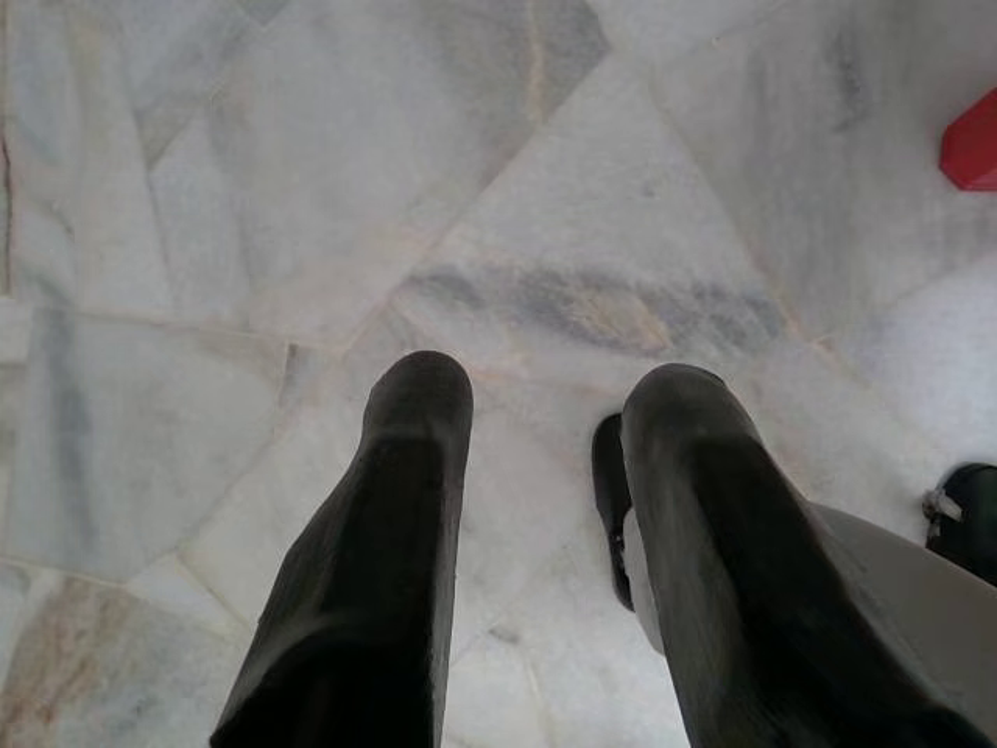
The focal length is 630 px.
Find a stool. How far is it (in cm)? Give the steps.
Position in the image: (972, 142)
Endpoints: (967, 109), (967, 190)
Apparent span = 190 - 109 = 81 px
Real span ~ 7.1 cm
Depth = focal length * real span / apparent span = 630 * 7.1 / 81 = 55.2 cm
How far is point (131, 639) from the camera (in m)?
0.73
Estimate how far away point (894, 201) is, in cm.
59.8
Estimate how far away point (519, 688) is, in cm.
65.0
